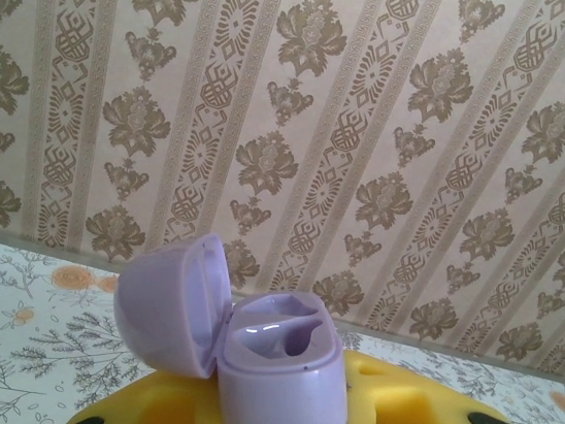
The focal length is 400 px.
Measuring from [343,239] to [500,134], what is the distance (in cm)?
20.6

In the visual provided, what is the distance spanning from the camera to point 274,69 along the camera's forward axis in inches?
15.70

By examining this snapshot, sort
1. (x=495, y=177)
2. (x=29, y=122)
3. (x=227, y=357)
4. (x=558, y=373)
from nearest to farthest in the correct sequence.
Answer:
(x=227, y=357)
(x=29, y=122)
(x=495, y=177)
(x=558, y=373)

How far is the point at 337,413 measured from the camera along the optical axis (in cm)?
6.1

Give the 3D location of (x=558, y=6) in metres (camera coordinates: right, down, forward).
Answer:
(0.261, -0.194, 0.385)

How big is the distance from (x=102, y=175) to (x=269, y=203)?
18.6 centimetres

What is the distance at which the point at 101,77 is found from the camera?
0.395m

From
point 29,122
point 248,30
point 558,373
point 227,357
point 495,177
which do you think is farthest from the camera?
point 558,373

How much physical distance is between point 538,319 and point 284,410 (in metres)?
0.619

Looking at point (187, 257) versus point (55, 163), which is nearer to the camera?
point (187, 257)

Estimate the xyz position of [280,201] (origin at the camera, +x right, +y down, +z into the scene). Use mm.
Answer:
(-2, -12, 459)

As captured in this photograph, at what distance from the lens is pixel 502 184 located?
46.2 cm

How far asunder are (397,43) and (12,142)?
0.407 metres

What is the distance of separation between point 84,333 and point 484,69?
45.9cm

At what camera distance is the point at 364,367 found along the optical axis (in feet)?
0.259

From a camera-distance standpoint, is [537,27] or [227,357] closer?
[227,357]

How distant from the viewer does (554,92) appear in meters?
0.419

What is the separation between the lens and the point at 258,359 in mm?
61

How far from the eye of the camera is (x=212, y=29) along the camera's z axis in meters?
0.381

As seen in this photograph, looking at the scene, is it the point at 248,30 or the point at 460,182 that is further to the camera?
the point at 460,182

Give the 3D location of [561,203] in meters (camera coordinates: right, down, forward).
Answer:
(0.330, -0.010, 0.475)

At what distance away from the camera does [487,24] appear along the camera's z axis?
389 millimetres

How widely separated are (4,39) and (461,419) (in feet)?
1.545
